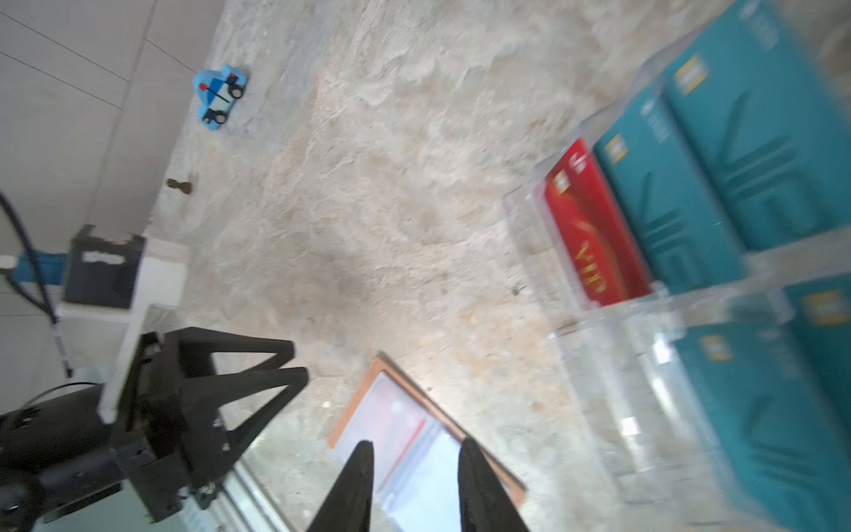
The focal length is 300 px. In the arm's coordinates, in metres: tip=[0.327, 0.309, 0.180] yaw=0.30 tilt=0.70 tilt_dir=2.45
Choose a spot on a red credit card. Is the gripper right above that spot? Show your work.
Red credit card: pixel (613, 272)
Spot straight below the gripper: (492, 372)
Gap right in the picture ≈ 0.078 m
Gap up in the picture ≈ 0.065 m
Picture right, in the arm's axes = (cos(yaw), sin(yaw)) = (cos(0.30), sin(0.30)) = (0.955, 0.296)
Picture up, in the arm's axes = (-sin(yaw), cos(yaw)) = (-0.296, 0.955)
Move = gap right · picture right + gap up · picture up = 0.078 · (0.955, 0.296) + 0.065 · (-0.296, 0.955) = (0.055, 0.085) m
Target = tip + move = (0.327, 0.309) + (0.055, 0.085) = (0.382, 0.394) m
Distance to move = √(0.055² + 0.085²) = 0.101 m
Lined up (within 0.02 m)? 0.101 ≥ 0.02, so no
